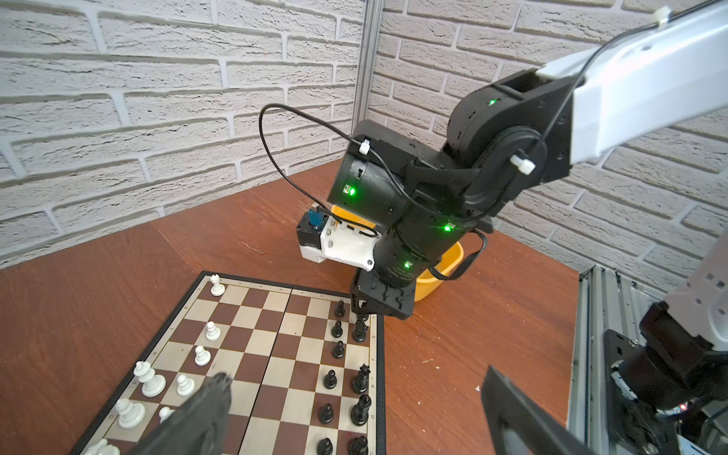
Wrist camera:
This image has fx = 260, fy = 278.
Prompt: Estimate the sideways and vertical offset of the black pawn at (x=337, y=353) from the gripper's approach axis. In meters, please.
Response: left by 0.023 meters, then down by 0.189 meters

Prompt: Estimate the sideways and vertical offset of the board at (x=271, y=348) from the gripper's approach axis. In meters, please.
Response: left by 0.108 meters, then down by 0.179 meters

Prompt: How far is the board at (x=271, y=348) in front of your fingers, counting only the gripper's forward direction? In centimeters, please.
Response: 17.5 centimeters

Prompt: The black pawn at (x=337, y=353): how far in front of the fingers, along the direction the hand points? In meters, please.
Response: 0.174 meters

